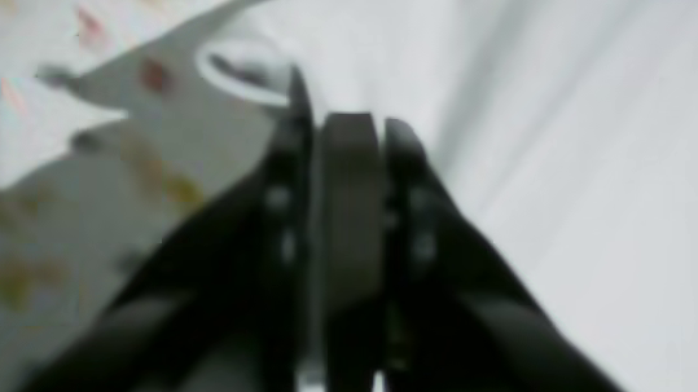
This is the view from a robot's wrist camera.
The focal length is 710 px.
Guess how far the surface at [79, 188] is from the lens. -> 188 mm
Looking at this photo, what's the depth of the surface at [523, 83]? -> 209 mm
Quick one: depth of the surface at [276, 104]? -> 198 mm
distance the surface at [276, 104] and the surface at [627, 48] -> 107 mm
